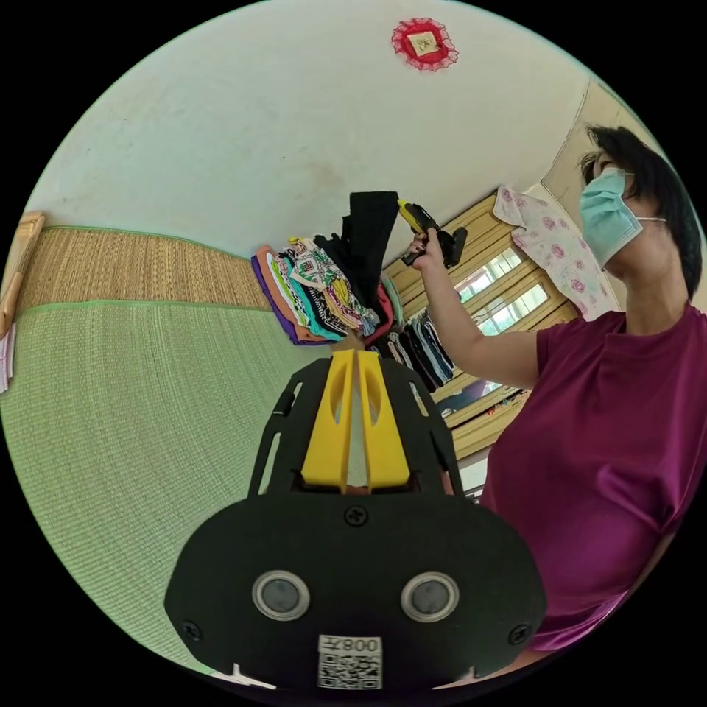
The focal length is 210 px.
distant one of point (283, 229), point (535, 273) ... point (535, 273)
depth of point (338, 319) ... 1.02 meters
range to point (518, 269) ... 1.64 meters
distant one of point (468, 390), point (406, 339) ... point (468, 390)
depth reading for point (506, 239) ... 1.58 meters
